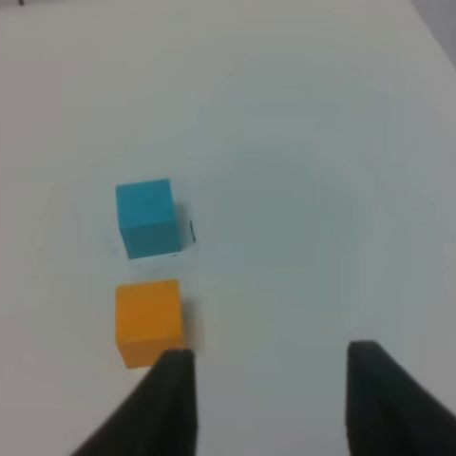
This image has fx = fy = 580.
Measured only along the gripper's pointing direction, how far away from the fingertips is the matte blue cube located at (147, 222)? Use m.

0.277

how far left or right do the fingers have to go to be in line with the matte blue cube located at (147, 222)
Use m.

left by 0.063

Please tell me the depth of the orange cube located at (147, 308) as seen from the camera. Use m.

0.365

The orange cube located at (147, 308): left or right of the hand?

left

